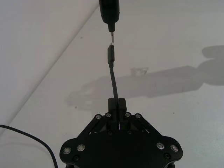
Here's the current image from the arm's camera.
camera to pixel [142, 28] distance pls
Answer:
approximately 43.4 cm
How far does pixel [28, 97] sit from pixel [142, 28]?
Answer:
approximately 42.4 cm
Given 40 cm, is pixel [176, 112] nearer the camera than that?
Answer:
yep
